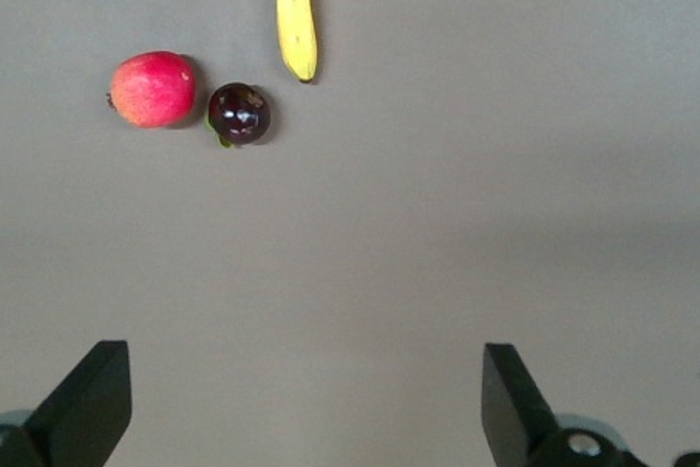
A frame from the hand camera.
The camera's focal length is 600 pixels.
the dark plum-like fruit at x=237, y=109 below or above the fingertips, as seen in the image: above
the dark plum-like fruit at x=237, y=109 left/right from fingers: left by 9 cm
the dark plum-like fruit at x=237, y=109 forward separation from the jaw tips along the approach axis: 41 cm
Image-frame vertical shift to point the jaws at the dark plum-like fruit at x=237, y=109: up
